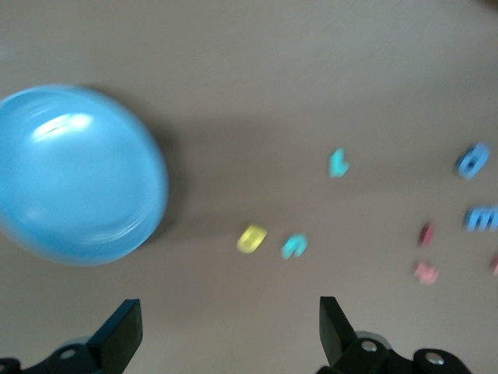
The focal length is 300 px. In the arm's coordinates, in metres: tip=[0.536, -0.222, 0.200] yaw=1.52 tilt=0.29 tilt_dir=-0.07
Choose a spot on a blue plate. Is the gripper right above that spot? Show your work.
Blue plate: at (83, 179)
Going straight down, the gripper lands at: (243, 179)
Offset right in the picture ≈ -0.184 m
Offset up in the picture ≈ 0.007 m
Picture right, in the arm's axes = (cos(yaw), sin(yaw)) = (cos(1.52), sin(1.52)) = (0.051, 0.999)
Picture up, in the arm's axes = (-sin(yaw), cos(yaw)) = (-0.999, 0.051)
Move = offset right × picture right + offset up × picture up = -0.184 × (0.051, 0.999) + 0.007 × (-0.999, 0.051) = (-0.016, -0.183) m
Goal = tip + move = (0.536, -0.222) + (-0.016, -0.183) = (0.520, -0.405) m
Distance to move = √((-0.016)² + (-0.183)²) = 0.184 m
Lined up (within 0.02 m)? 0.184 ≥ 0.02, so no
